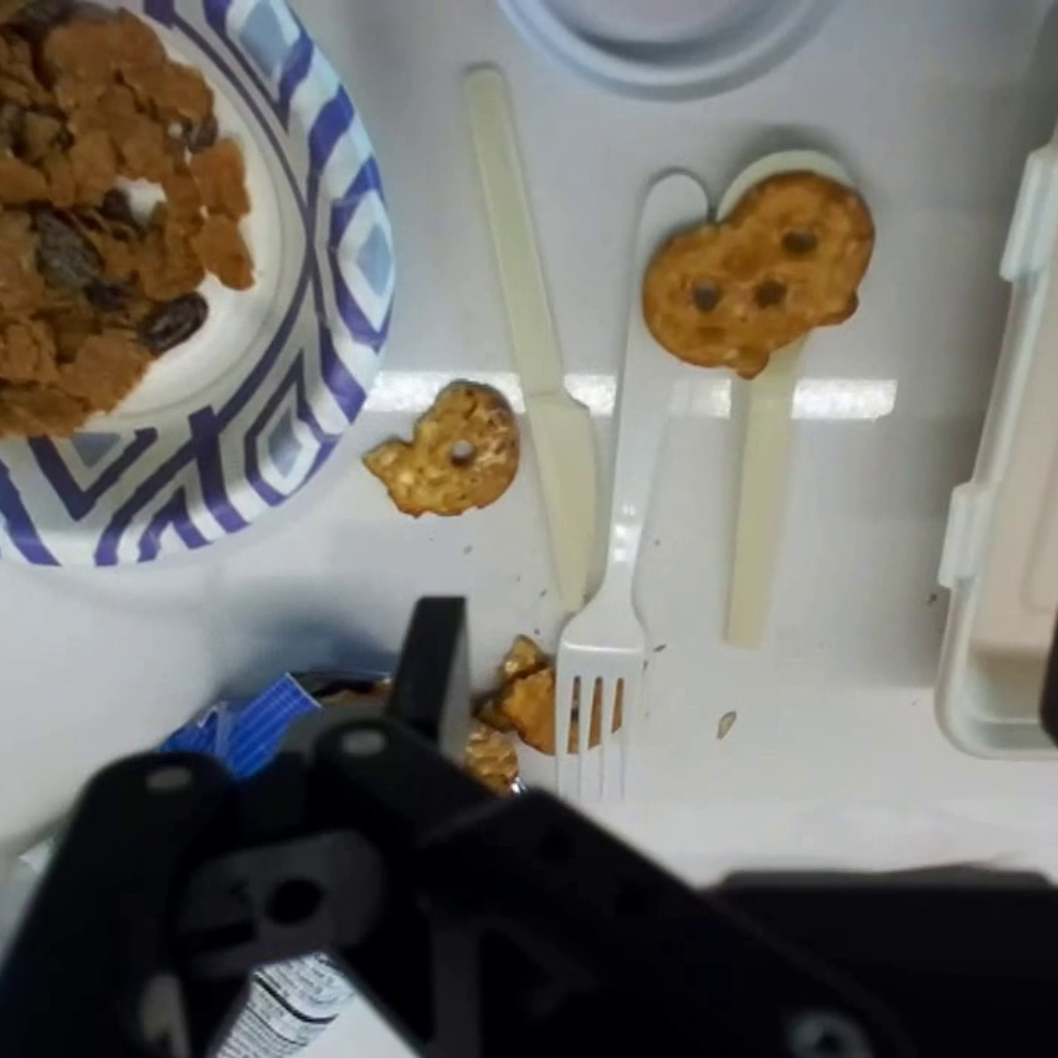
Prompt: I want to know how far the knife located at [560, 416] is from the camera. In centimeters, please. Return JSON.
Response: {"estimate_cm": 29.5}

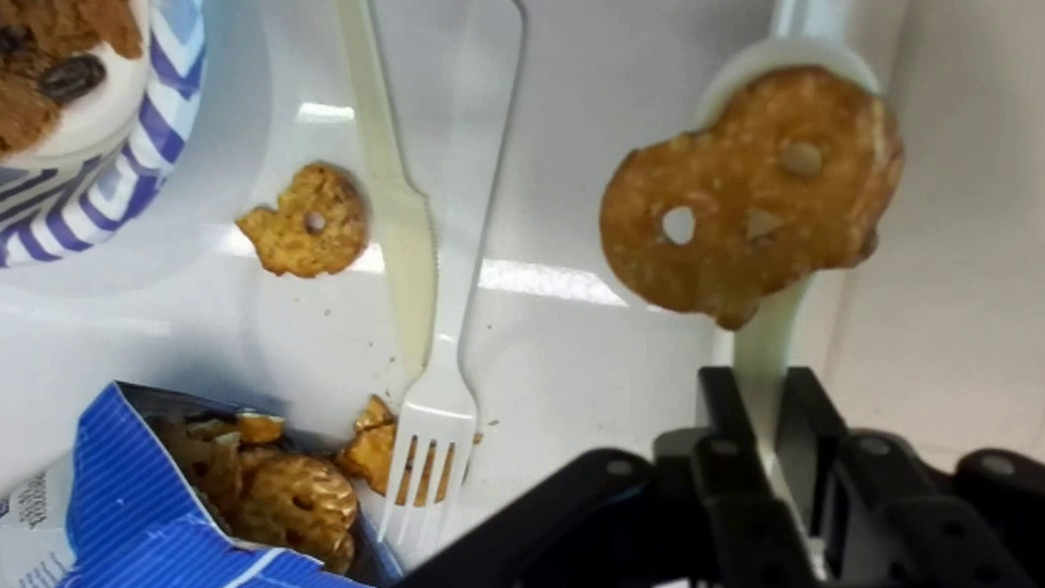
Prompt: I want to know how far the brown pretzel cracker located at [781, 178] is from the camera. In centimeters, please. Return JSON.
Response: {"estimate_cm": 14.3}

